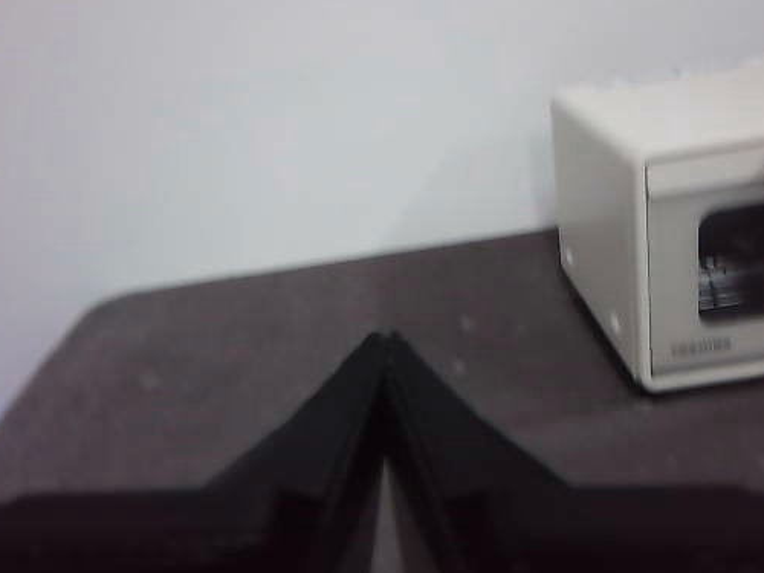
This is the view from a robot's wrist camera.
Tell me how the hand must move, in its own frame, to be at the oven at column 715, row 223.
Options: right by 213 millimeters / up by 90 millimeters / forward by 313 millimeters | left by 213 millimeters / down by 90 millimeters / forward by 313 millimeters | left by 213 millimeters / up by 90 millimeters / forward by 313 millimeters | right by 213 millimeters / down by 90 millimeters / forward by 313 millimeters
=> right by 213 millimeters / down by 90 millimeters / forward by 313 millimeters
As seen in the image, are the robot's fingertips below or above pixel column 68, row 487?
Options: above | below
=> above
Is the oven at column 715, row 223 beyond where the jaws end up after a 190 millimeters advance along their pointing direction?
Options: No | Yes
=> Yes
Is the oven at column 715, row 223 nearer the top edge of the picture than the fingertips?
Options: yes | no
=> yes
